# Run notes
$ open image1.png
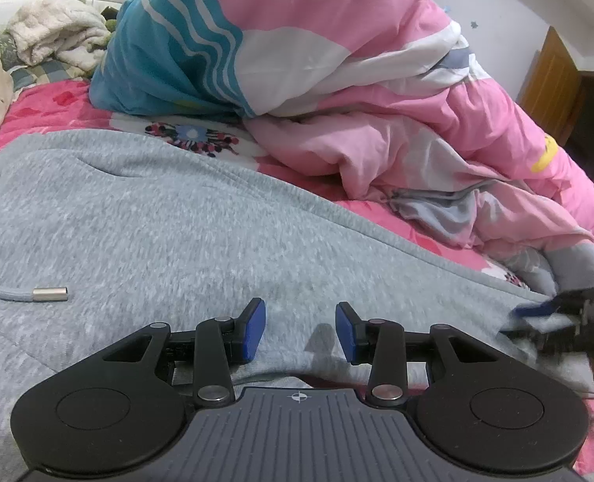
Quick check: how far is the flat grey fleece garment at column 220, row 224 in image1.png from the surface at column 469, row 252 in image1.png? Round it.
38 cm.

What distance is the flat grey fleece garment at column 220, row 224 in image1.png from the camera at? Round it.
21 cm.

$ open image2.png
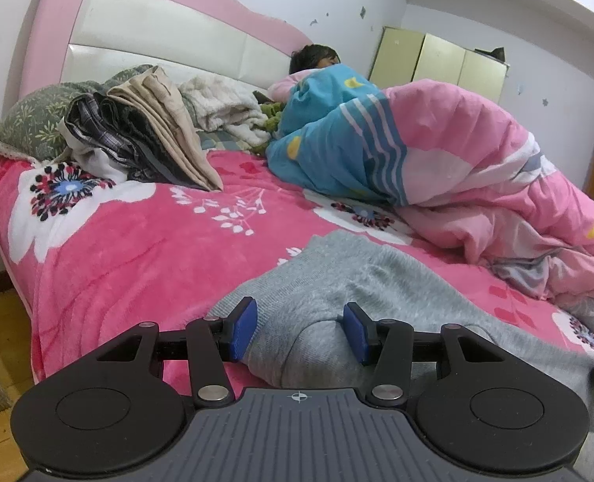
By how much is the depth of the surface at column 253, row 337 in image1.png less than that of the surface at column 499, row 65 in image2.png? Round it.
142 cm.

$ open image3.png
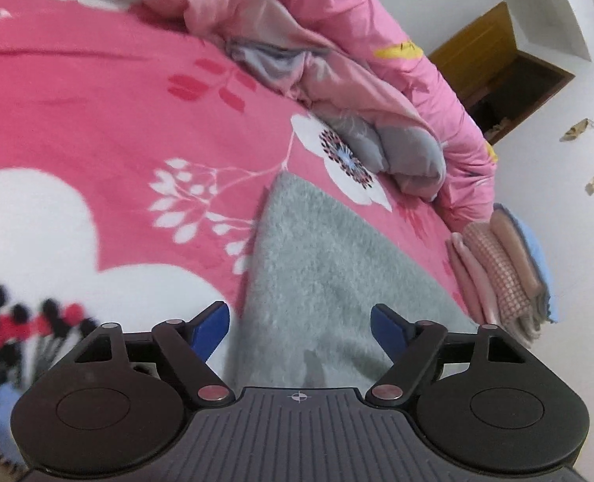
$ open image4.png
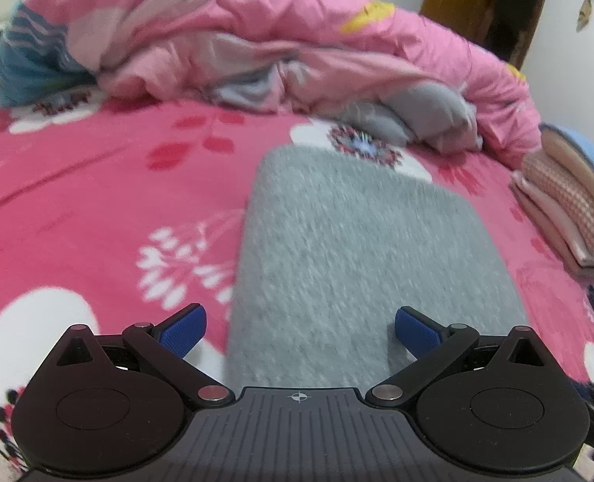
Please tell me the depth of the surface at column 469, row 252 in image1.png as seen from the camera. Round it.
41 cm.

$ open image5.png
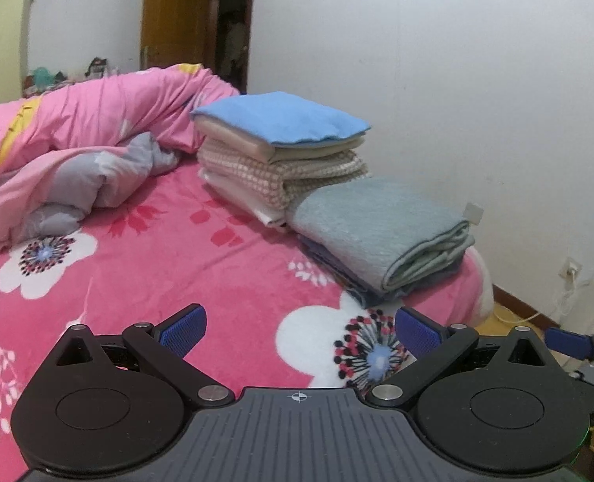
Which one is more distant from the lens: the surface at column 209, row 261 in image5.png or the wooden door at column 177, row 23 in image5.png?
The wooden door at column 177, row 23 in image5.png.

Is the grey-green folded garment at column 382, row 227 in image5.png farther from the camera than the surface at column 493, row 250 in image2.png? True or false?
False.

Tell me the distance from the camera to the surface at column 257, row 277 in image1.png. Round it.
17 cm.

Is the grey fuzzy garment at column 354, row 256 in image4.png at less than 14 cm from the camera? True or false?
False.

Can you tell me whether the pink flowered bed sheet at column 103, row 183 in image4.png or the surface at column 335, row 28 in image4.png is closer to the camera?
The pink flowered bed sheet at column 103, row 183 in image4.png.

